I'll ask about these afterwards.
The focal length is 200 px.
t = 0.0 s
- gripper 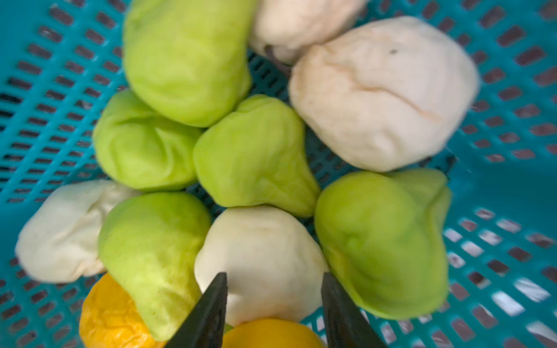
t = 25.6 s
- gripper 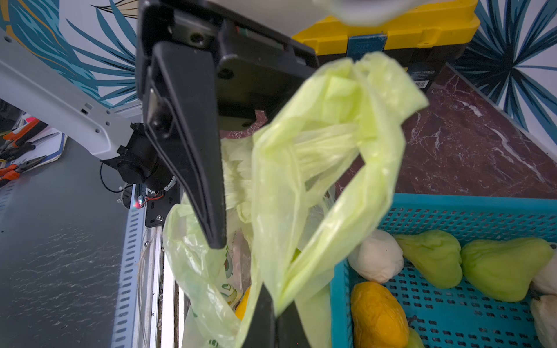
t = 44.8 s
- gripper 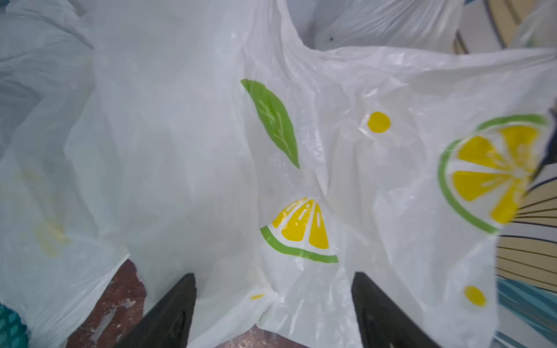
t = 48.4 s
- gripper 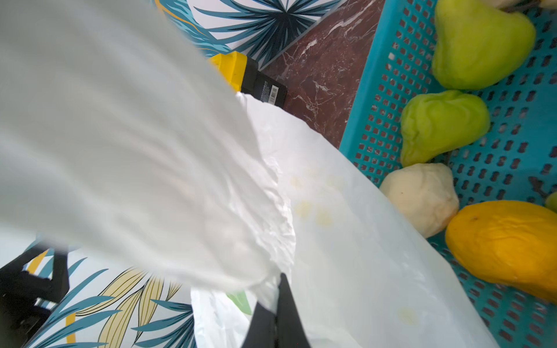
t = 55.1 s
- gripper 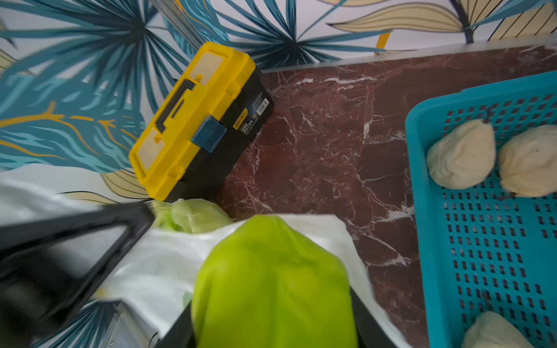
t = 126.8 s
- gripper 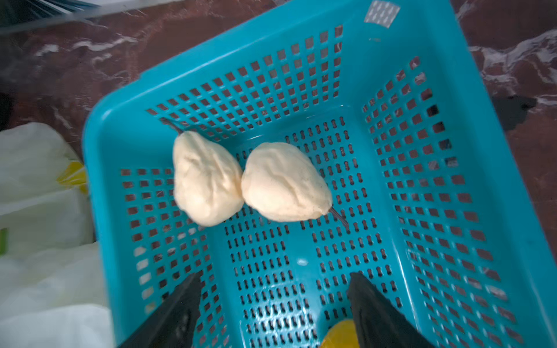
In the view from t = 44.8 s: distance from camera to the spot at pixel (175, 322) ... 0.08 meters.
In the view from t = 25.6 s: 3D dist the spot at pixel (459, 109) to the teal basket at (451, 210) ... 0.31 meters.
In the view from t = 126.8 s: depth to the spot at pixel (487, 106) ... 0.10 meters.
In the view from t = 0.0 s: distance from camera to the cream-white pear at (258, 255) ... 0.09 meters.
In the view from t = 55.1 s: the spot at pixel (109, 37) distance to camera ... 0.47 meters.
